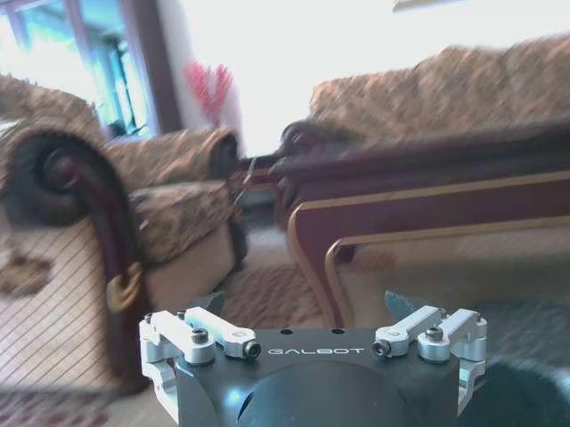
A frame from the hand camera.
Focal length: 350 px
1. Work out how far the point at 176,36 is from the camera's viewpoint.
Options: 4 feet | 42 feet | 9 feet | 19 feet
9 feet
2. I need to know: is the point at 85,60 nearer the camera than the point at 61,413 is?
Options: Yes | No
No
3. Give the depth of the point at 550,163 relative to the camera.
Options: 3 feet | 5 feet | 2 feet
2 feet
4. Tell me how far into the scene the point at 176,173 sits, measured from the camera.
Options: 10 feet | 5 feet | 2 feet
5 feet
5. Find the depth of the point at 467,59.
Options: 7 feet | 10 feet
7 feet
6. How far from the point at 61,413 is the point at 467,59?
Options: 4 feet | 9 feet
9 feet
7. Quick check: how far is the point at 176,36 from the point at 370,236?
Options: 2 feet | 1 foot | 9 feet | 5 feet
9 feet
